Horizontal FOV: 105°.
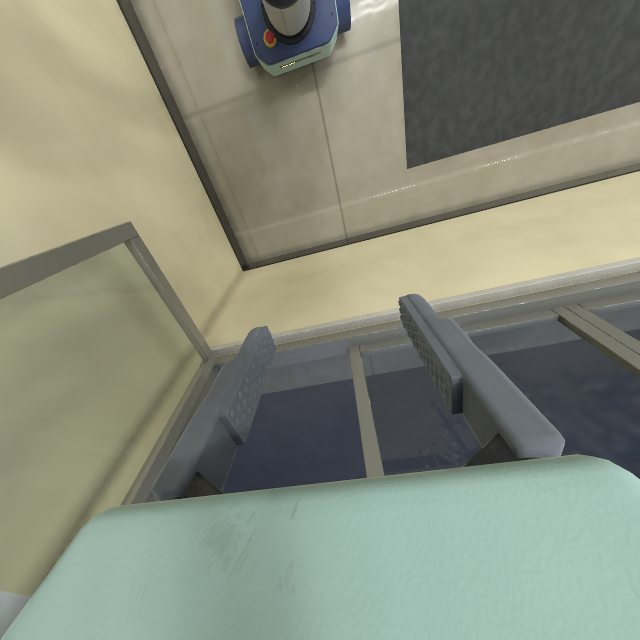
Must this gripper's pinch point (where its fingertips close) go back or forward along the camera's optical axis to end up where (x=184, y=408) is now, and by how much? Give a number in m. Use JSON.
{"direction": "forward", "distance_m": 0.511}

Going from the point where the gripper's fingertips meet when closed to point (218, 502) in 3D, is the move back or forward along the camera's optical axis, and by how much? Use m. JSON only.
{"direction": "back", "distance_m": 0.094}

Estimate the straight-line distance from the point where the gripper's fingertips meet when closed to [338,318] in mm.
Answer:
755

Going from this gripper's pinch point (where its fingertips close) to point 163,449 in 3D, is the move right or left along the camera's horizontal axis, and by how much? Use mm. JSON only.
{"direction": "left", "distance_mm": 365}

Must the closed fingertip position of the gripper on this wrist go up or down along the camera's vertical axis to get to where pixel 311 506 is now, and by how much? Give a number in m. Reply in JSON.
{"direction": "down", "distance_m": 0.027}

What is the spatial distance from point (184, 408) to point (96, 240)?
1.417ft

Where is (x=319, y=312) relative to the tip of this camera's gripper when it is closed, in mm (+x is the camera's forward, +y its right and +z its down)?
(819, -9, -30)

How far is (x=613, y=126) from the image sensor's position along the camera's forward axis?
1.260 metres

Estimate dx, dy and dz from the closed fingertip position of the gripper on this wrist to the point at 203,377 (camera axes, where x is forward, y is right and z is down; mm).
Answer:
(612, -362, 175)

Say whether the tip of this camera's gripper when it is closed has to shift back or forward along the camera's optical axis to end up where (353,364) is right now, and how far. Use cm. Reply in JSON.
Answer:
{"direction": "forward", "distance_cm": 60.9}

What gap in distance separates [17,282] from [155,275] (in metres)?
0.275

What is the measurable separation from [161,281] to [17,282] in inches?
11.41

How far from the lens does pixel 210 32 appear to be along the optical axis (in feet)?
3.549

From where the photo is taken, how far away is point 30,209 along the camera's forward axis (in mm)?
548

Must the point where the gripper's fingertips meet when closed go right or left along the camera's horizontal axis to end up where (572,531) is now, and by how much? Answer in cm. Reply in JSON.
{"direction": "right", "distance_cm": 2.1}

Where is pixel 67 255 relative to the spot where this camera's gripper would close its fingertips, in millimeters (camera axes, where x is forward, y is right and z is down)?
(300, -455, -115)

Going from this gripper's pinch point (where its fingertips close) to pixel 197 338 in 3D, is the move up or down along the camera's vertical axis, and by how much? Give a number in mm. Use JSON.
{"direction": "down", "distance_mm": 56}

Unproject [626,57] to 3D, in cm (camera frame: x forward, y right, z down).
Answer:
(111.8, 139.8, -119.7)

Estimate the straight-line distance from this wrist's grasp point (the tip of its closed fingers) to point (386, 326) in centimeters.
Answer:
68.3

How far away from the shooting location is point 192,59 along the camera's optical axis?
44.46 inches
